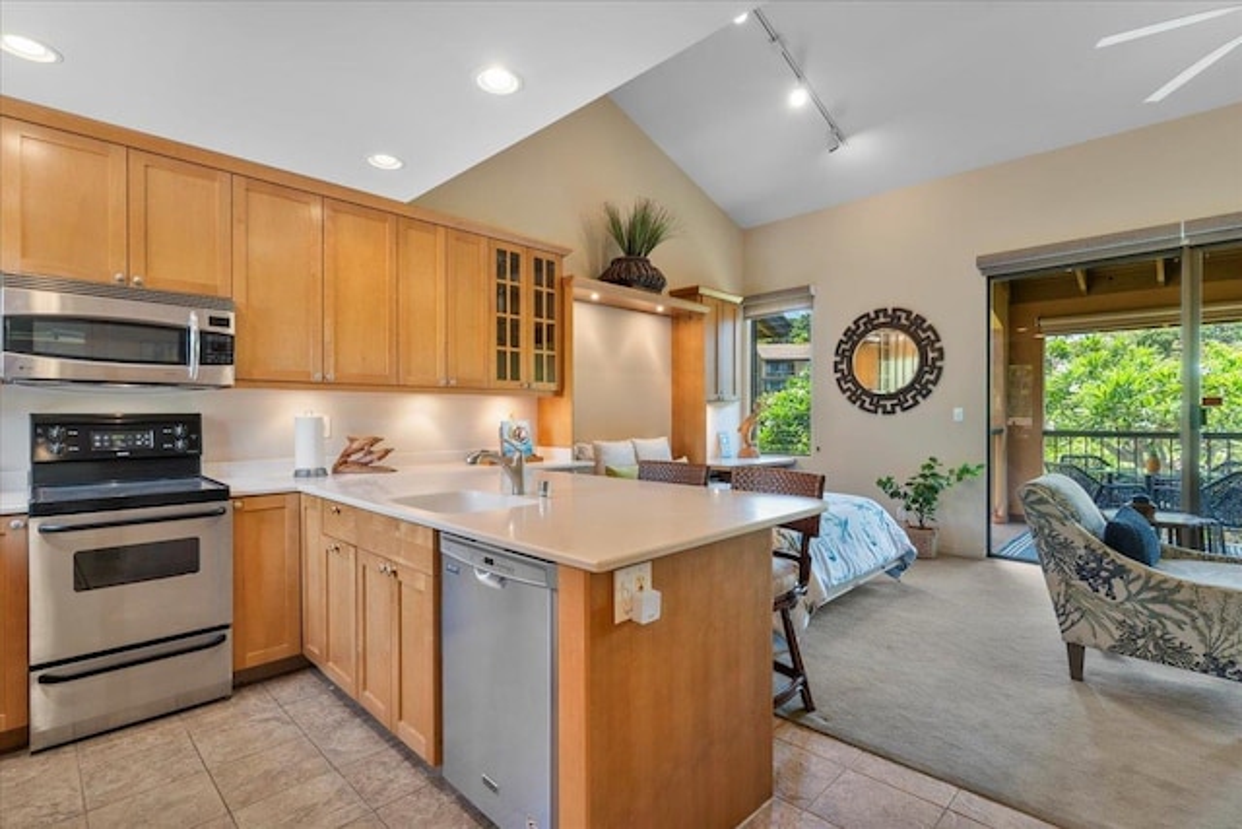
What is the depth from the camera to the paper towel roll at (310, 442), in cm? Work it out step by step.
Opposite edges: (309, 414), (310, 477)
Real span across the view ≈ 33.3 cm
Apparent span = √((310 − 309)² + (477 − 414)²) = 63 px
Focal length ≈ 570 px
Depth = focal length × real span / apparent span = 570 × 33.3 / 63 = 301.3 cm
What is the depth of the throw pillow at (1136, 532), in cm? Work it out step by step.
Opposite edges: (1109, 519), (1160, 560)
Real span across the view ≈ 29.4 cm
Apparent span = √((1160 − 1109)² + (560 − 519)²) = 65 px
Depth = focal length × real span / apparent span = 570 × 29.4 / 65 = 257.8 cm
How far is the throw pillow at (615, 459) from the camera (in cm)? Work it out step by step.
Opposite edges: (594, 458), (637, 458)
Real span across the view ≈ 35.1 cm
Apparent span = 637 − 594 = 43 px
Depth = focal length × real span / apparent span = 570 × 35.1 / 43 = 465.3 cm
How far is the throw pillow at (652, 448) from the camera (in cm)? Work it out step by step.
Opposite edges: (634, 450), (671, 448)
Real span across the view ≈ 33.5 cm
Apparent span = √((671 − 634)² + (450 − 448)²) = 37 px
Depth = focal length × real span / apparent span = 570 × 33.5 / 37 = 516.1 cm
